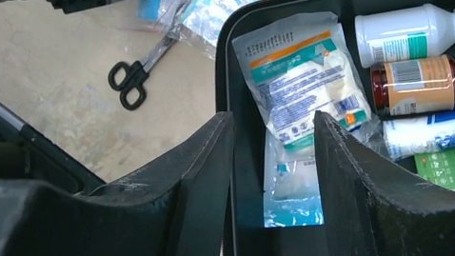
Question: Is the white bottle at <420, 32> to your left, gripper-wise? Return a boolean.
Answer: False

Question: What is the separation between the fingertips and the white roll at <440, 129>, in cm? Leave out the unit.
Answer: 18.8

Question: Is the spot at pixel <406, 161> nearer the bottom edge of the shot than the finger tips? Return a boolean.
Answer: True

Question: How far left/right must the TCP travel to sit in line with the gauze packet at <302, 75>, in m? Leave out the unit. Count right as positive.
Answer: 0.025

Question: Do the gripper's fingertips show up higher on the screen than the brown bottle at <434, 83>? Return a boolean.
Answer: False

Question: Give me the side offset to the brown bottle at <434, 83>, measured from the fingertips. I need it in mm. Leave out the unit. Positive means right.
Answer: 122

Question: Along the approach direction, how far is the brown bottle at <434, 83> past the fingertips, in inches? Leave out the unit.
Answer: 3.7

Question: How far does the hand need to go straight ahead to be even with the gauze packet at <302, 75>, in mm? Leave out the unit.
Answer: 132

